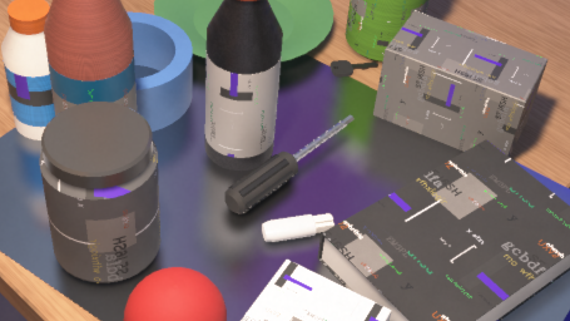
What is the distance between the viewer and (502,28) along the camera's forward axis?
0.925 metres

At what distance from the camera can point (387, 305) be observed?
0.648 meters

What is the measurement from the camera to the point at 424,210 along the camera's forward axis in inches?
27.61

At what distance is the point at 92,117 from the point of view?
24.70 inches

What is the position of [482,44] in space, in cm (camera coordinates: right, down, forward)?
(16.7, -9.8, 77.9)

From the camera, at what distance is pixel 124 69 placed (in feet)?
2.168

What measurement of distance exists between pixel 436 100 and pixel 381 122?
60 millimetres

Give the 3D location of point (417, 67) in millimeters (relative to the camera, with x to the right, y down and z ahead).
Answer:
(109, -77, 760)

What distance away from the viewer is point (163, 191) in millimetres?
738

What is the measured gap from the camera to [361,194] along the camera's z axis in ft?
2.459

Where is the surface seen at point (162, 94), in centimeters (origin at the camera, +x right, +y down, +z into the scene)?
(-9.9, -5.3, 76.2)

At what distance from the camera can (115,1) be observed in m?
0.635

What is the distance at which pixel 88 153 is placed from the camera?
60.3 centimetres
